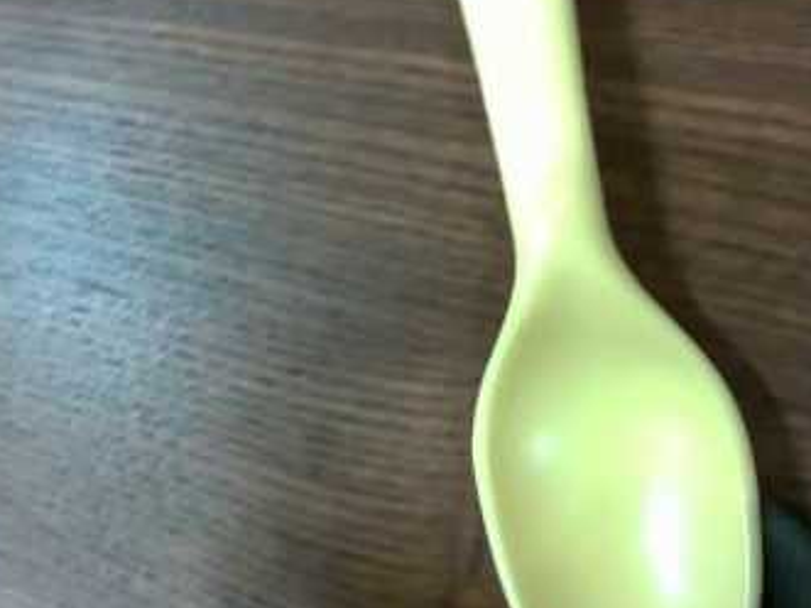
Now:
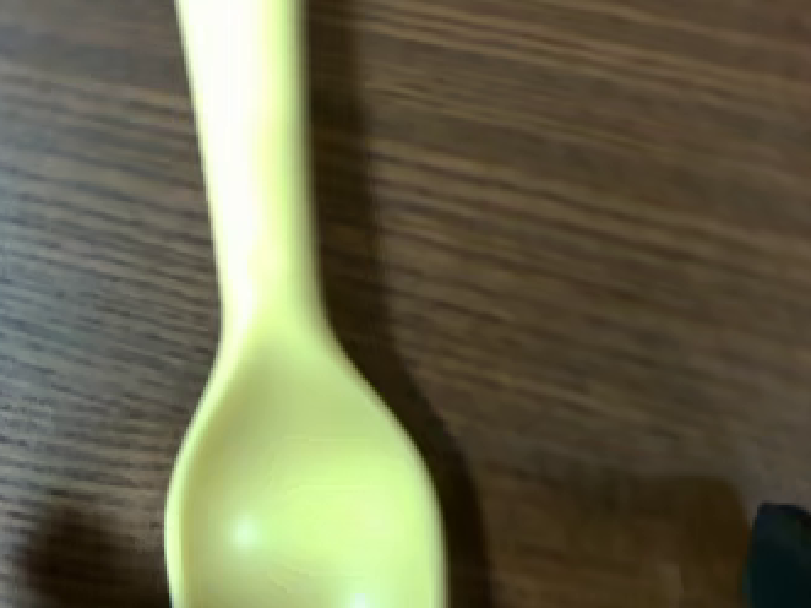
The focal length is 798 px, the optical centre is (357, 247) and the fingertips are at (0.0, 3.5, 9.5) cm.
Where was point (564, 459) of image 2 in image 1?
out of view
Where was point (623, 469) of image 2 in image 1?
out of view
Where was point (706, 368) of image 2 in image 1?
out of view
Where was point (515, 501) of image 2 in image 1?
[805, 437]
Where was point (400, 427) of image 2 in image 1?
[697, 350]
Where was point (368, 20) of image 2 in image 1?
out of view
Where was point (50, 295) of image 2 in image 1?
[335, 245]
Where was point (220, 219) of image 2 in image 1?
[504, 153]
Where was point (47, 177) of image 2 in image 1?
[330, 139]
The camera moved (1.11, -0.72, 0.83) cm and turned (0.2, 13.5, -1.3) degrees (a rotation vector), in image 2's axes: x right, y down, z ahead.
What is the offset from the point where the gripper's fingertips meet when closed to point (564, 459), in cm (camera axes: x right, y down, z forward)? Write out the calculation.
Match in image 1: out of view, so can't triangulate
Depth ≈ 10.3 cm
Right of the camera = (x - centre x) * depth / focal length = (564 - 357) * 10.3 / 798 = 2.7 cm
Down from the camera = (y - centre y) * depth / focal length = (459 - 247) * 10.3 / 798 = 2.7 cm
Offset = (right, down, depth) - fingertips = (2.7, 2.7, 10.3) - (0.0, 3.5, 9.5) = (2.7, -0.8, 0.8) cm
Between the fingers? maybe
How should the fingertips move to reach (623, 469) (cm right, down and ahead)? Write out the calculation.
Match in image 1: out of view, so can't triangulate
Depth ≈ 10.2 cm
Right of the camera = (x - centre x) * depth / focal length = (623 - 357) * 10.2 / 798 = 3.4 cm
Down from the camera = (y - centre y) * depth / focal length = (469 - 247) * 10.2 / 798 = 2.8 cm
Offset = (right, down, depth) - fingertips = (3.4, 2.8, 10.2) - (0.0, 3.5, 9.5) = (3.4, -0.7, 0.7) cm
Between the fingers? maybe
